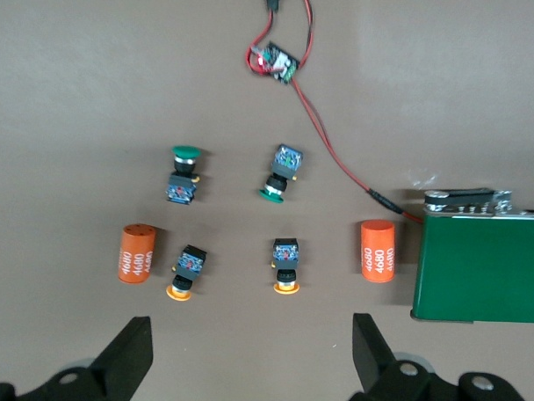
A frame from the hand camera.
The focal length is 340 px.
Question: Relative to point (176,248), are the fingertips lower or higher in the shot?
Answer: Lower.

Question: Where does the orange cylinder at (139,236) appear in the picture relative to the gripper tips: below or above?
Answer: Above.

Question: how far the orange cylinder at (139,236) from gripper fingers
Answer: 375 mm.

